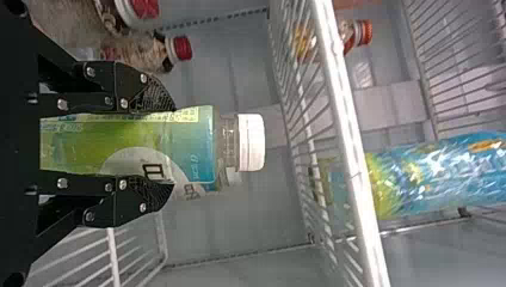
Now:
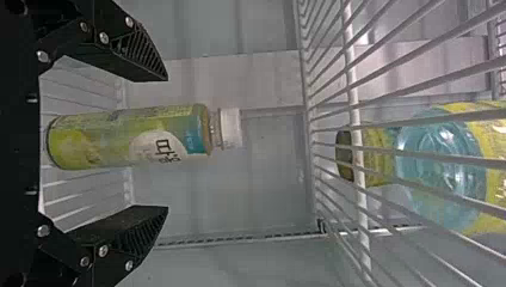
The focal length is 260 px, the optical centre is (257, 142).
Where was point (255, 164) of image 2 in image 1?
[256, 194]
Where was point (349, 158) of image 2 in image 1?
[314, 187]
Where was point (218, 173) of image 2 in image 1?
[228, 204]
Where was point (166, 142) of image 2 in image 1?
[191, 187]
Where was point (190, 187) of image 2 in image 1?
[206, 216]
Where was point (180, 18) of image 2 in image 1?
[189, 88]
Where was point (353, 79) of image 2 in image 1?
[309, 135]
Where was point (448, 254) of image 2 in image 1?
[402, 249]
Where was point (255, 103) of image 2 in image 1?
hidden
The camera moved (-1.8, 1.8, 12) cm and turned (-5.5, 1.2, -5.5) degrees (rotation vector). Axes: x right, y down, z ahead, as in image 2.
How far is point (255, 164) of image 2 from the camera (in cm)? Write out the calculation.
Match in image 1: (256, 194)
Lens distortion: small
Corrected for the turn = (256, 194) rotated by (5.5, -1.2, 5.5) degrees = (247, 168)
Parallax in x = 247 - 255 = -8 px, too small to triangulate
Depth by eye ≈ 40.6 cm
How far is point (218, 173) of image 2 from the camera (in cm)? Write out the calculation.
Match in image 1: (228, 204)
Lens distortion: small
Corrected for the turn = (228, 204) rotated by (5.5, -1.2, 5.5) degrees = (218, 175)
Parallax in y = 175 - 173 = 2 px, too small to triangulate
Depth by eye ≈ 40.5 cm
